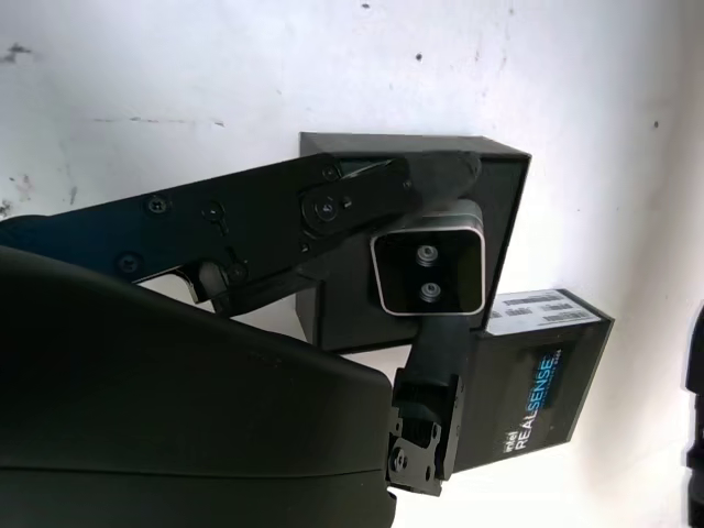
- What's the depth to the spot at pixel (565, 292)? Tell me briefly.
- That's 25.9 cm.
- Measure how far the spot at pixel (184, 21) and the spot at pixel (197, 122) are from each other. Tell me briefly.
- That's roughly 3.4 cm.
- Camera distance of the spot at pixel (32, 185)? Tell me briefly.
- Around 15.3 cm.
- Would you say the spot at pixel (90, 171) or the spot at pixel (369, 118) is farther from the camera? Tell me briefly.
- I'd go with the spot at pixel (369, 118).
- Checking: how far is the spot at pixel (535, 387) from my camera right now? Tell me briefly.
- 23.5 cm.
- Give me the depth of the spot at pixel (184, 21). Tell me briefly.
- Around 14.9 cm.
